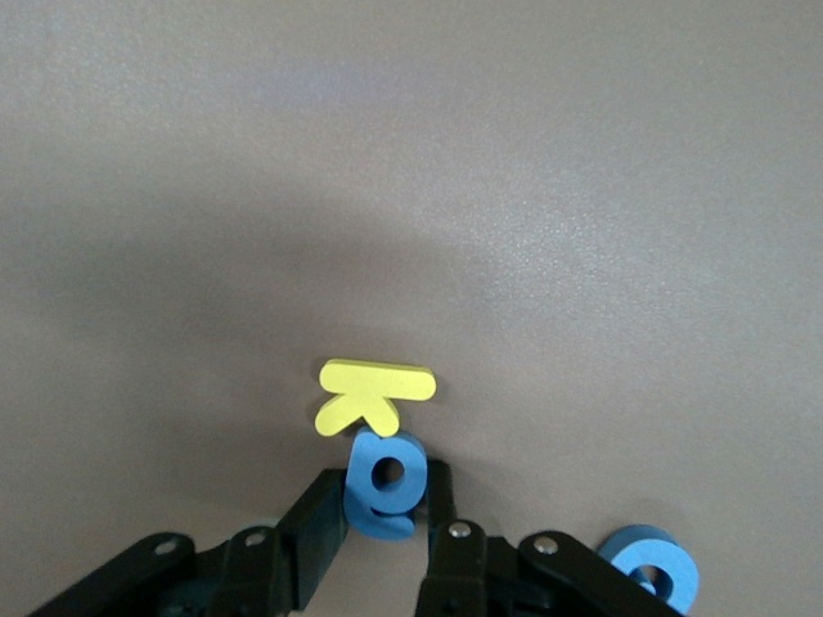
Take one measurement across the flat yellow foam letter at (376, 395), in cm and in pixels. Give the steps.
Actual span ≈ 2.0 cm
Endpoints: (373, 430), (379, 362)
Apparent span = sqrt((379 - 373)^2 + (430 - 362)^2) = 68 px
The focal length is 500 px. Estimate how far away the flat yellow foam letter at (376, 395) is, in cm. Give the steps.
Depth = focal length * actual span / apparent span = 500 * 2.0 / 68 = 14.7 cm
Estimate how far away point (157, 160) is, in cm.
14.1
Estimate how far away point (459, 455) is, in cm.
15.6
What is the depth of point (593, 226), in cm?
14.9
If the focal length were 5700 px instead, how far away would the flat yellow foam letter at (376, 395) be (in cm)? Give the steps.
Depth = focal length * actual span / apparent span = 5700 * 2.0 / 68 = 167.6 cm
